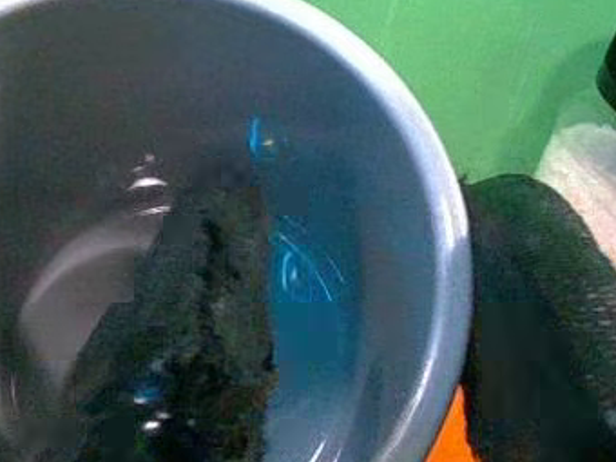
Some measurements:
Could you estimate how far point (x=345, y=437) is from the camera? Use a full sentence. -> The distance between the lens and point (x=345, y=437) is 4.2 in.
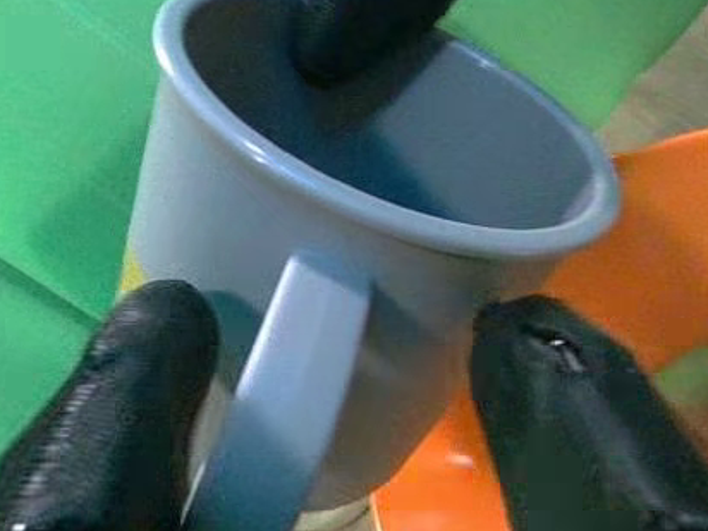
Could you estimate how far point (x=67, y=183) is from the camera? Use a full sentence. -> The distance between the lens and point (x=67, y=183) is 15.6 in.
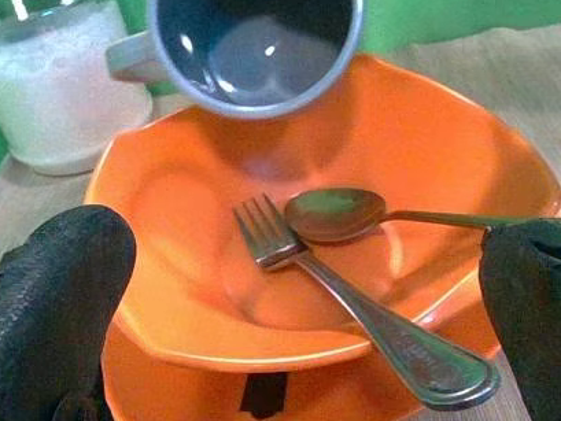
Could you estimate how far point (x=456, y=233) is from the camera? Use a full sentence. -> The distance between the lens and point (x=456, y=233) is 9.2 in.
